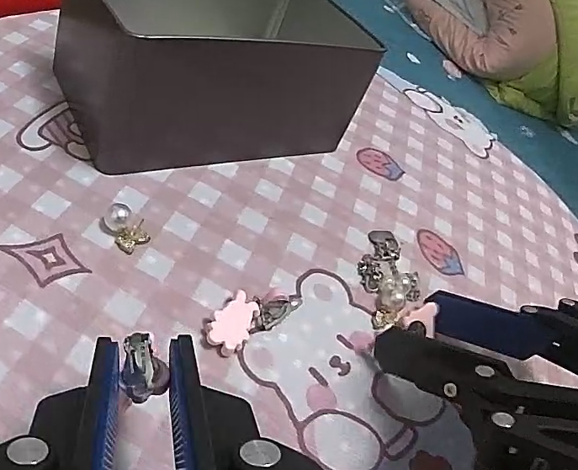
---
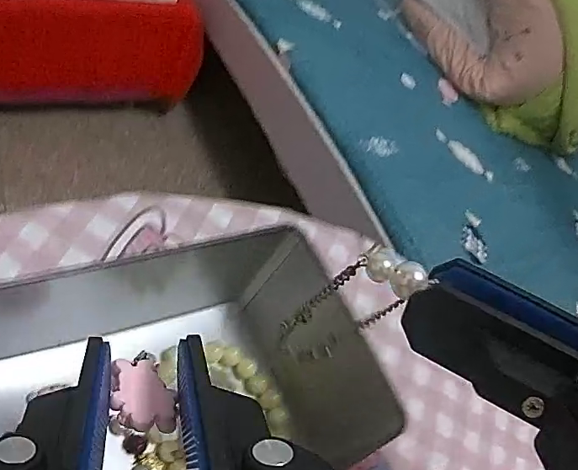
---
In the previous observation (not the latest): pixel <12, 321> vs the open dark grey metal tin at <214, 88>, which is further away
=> open dark grey metal tin at <214, 88>
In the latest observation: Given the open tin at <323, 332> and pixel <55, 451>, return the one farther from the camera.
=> open tin at <323, 332>
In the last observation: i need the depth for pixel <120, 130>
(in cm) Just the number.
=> 128.4
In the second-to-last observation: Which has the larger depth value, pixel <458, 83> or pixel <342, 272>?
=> pixel <458, 83>
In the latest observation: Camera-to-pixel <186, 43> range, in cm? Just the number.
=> 119.8
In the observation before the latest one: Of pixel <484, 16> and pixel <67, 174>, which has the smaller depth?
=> pixel <67, 174>
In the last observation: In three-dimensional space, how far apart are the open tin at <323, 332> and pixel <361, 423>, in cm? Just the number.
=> 4.0
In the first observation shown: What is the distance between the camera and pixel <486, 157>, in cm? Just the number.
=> 38.3
